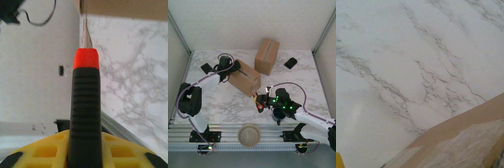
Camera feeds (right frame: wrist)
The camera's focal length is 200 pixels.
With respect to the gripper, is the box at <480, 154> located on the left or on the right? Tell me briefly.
For the box at <480, 154>, it's right.
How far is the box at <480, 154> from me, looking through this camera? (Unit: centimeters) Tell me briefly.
The camera is 8 centimeters from the box at <480, 154>.
